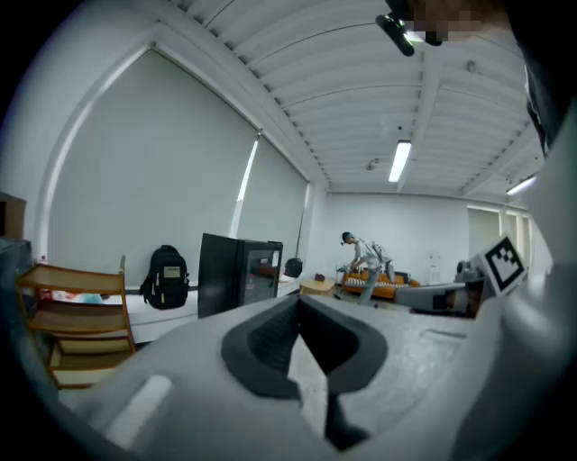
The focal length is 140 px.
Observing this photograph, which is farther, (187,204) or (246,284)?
(187,204)

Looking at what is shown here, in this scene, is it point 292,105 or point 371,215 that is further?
point 371,215

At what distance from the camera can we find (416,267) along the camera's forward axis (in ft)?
9.324

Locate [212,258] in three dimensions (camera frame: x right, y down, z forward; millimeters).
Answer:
(-497, 181, 752)

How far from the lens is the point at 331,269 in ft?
12.494

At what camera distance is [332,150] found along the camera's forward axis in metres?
2.562

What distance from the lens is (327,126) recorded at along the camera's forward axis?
6.346 feet

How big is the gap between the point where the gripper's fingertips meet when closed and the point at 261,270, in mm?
780

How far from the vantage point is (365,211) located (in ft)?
12.192

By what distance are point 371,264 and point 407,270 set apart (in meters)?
2.012

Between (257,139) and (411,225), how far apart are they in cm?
422.5

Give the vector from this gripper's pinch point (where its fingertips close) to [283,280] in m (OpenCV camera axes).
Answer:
(-0.200, 0.932, 2.409)

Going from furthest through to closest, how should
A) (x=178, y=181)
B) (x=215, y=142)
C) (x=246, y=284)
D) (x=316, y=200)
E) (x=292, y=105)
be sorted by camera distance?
(x=316, y=200)
(x=292, y=105)
(x=215, y=142)
(x=178, y=181)
(x=246, y=284)

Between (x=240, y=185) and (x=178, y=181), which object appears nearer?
(x=178, y=181)

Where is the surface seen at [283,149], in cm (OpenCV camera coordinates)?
(-18.4, -148.7, 228.9)

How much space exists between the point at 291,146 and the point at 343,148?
1.034 meters

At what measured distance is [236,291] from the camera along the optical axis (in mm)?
653

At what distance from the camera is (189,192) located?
3.749ft

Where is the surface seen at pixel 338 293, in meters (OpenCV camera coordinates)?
(1.049, 1.490, 2.922)

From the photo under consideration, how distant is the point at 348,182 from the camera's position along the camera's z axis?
3.811 meters

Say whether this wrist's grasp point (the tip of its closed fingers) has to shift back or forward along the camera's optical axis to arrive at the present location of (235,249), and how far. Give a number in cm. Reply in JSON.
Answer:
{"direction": "forward", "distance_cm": 56.4}

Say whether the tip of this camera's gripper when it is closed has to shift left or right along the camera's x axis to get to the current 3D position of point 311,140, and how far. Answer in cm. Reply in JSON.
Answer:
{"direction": "right", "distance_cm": 33.9}

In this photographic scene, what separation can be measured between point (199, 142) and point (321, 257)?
383.2cm

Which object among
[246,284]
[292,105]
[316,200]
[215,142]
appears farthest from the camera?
[316,200]

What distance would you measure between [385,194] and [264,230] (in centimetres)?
361.2

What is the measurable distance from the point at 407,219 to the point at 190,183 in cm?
467.8

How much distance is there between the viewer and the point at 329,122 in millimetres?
1851
